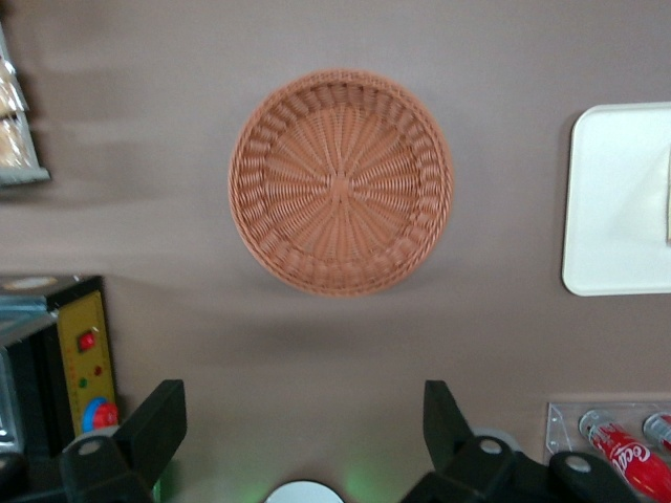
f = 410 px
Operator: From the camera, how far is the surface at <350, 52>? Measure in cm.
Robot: 54.8 centimeters
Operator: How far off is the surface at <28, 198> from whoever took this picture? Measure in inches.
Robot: 23.6 inches
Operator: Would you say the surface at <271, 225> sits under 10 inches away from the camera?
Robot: no
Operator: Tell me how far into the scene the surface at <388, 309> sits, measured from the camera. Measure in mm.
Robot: 617 millimeters
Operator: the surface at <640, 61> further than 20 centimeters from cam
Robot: yes
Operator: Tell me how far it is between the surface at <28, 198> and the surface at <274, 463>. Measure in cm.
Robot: 56.2 centimeters
